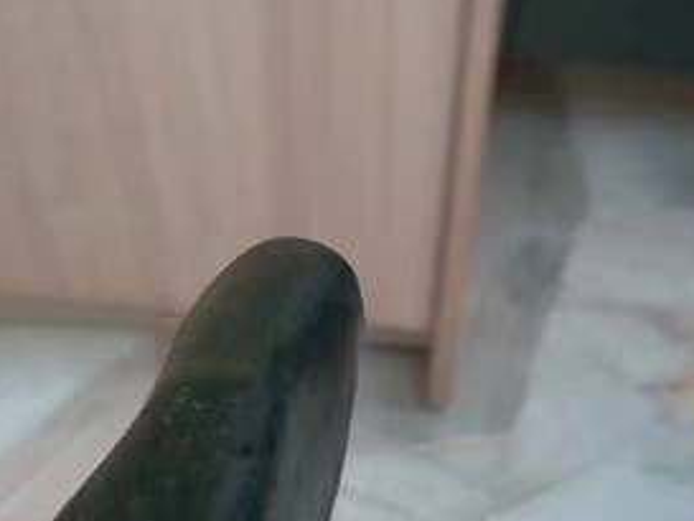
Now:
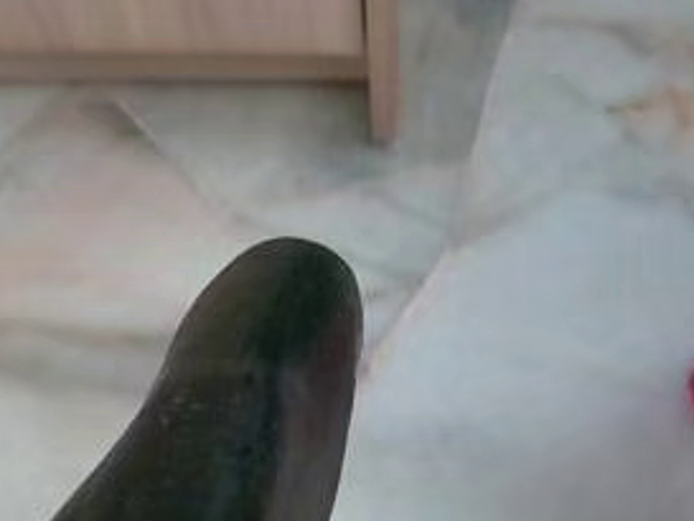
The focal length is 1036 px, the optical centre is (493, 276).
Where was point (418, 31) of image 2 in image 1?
[472, 306]
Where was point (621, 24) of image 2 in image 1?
[656, 311]
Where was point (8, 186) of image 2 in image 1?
[90, 424]
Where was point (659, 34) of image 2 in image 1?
[690, 322]
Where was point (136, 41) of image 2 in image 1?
hidden
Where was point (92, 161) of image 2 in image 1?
hidden
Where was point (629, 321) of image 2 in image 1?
out of view
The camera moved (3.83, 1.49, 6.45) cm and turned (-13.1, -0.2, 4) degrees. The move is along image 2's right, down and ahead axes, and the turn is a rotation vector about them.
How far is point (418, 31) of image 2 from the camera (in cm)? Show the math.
In image 1: (472, 306)
Lens distortion: small
With the camera's turn undone = (472, 306) rotated by (13.1, 0.2, -4) degrees = (469, 68)
Shift in x = 469 - 418 = 51 px
Pixels from centre = 469 - 493 = -24 px
Depth = (focal length * move right - pixels from centre * move ahead) / shift = (1036 * 3.83 - (-24) * 6.45) / 51 = (3967.88 - (-154.8)) / 51 = 4122.68 / 51 = 80.8 cm
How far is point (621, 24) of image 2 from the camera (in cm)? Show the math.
In image 1: (656, 311)
Lens distortion: small
With the camera's turn undone = (656, 311) rotated by (13.1, 0.2, -4) degrees = (657, 60)
Shift in x = 657 - 621 = 36 px
Pixels from centre = 657 - 493 = 164 px
Depth = (focal length * move right - pixels from centre * move ahead) / shift = (1036 * 3.83 - 164 * 6.45) / 36 = (3967.88 - 1057.8) / 36 = 2910.08 / 36 = 80.8 cm
